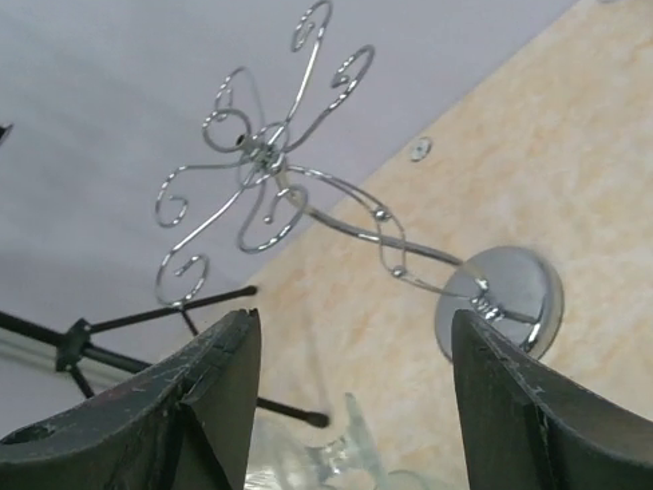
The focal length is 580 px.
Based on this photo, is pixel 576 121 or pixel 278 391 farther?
pixel 278 391

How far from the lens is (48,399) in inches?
42.57

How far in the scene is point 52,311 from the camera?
3.434 ft

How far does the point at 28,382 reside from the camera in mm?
1075

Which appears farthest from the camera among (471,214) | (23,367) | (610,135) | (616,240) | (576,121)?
(23,367)

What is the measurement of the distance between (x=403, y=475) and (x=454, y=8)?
0.57 metres

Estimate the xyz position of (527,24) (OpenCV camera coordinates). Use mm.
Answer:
(273, -297, 759)

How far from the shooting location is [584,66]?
67.5 centimetres

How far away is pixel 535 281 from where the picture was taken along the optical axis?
0.58 m

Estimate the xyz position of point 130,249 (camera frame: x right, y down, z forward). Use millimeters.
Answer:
(-318, 7, 971)

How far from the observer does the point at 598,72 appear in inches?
25.75

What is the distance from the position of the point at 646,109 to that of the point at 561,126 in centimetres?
9.9

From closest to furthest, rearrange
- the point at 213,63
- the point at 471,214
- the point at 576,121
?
the point at 576,121 → the point at 471,214 → the point at 213,63

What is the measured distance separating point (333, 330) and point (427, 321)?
6.51 inches

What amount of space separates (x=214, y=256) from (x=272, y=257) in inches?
3.81

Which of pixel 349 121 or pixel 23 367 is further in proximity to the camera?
pixel 23 367

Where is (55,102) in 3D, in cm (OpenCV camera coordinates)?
(-35.1, -18.6, 77.5)

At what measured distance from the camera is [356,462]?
65.5 cm

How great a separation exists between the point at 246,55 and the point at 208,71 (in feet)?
0.18

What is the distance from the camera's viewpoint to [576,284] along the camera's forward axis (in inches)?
21.74

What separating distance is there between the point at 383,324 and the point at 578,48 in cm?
42.3

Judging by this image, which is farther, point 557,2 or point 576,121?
point 557,2

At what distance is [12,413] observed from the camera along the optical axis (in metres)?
1.02
